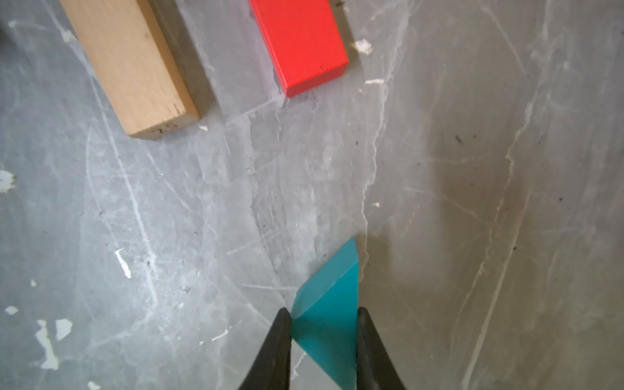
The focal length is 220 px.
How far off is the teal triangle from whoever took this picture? 3.3 inches.
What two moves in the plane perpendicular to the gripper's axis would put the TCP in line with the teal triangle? Right: 0.1 inches and up: 0.5 inches.
